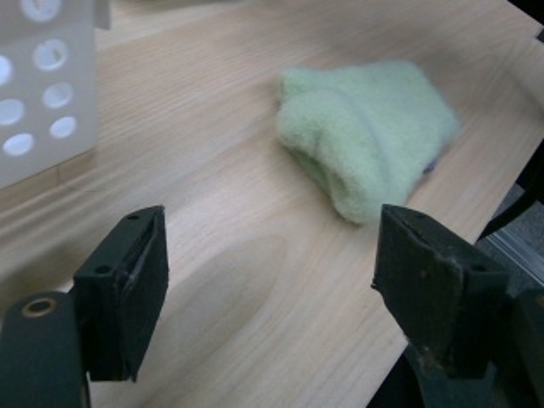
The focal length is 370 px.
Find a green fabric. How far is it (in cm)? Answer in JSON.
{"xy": [368, 123], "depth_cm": 16.3}
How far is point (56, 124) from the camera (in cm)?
12.3
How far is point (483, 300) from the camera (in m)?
0.07
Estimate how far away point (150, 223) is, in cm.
8.9
